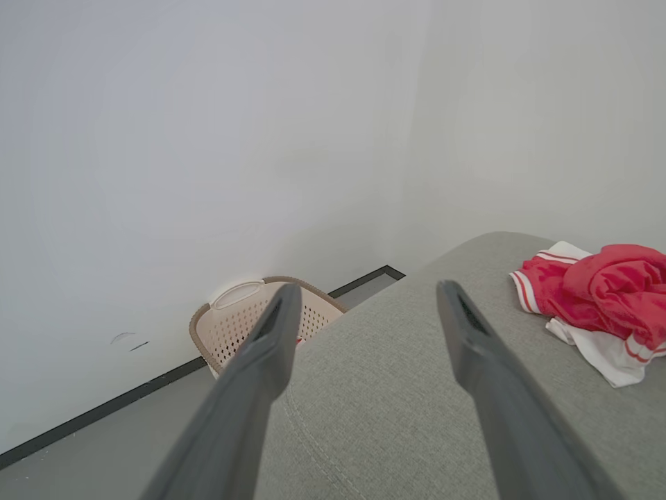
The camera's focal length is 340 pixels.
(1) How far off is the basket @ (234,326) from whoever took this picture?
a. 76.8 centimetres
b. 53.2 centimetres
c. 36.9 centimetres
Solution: a
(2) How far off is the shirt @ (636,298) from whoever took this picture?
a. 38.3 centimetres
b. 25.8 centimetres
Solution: b
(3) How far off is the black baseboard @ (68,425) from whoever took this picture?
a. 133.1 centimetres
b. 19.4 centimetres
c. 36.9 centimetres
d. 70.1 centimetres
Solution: d
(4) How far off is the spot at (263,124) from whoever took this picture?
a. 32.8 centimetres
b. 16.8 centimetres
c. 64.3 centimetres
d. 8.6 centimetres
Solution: c
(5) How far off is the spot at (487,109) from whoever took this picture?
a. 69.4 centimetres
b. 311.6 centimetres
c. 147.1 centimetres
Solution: a
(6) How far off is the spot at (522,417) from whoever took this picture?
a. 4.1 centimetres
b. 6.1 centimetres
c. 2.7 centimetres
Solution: b
